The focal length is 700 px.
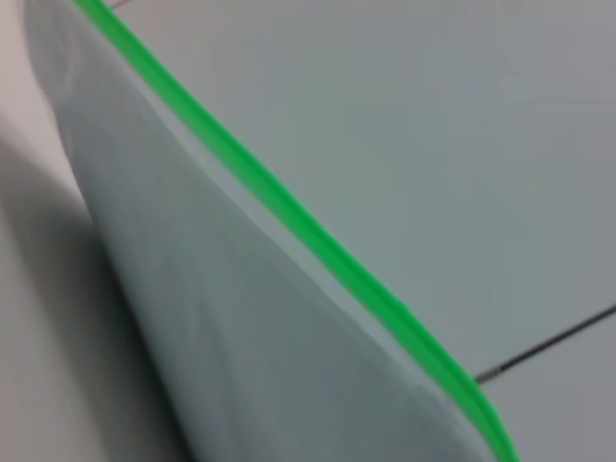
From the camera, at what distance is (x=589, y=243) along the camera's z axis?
0.420 meters

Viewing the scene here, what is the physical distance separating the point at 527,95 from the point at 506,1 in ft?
0.254

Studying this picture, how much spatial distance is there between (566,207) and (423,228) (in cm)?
8.9

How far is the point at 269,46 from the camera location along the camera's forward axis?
51.2 cm

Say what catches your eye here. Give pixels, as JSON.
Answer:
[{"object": "zipper", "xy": [290, 218]}]

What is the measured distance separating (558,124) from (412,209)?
0.110m

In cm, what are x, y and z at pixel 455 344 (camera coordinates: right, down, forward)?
(8.8, 6.8, 41.7)

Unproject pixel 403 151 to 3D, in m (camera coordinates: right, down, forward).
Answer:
(0.065, -0.053, 0.469)

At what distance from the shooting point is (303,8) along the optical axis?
0.520 meters

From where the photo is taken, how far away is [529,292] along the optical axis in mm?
418

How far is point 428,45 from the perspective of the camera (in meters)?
0.493

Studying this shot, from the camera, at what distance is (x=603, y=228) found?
421 millimetres

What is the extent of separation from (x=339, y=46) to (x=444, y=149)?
0.112 m

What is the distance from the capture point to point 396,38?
0.499 meters

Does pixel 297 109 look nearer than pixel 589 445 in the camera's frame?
No

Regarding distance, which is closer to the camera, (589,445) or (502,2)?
(589,445)

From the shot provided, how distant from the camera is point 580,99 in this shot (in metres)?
0.454

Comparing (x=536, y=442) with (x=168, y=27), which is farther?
(x=168, y=27)
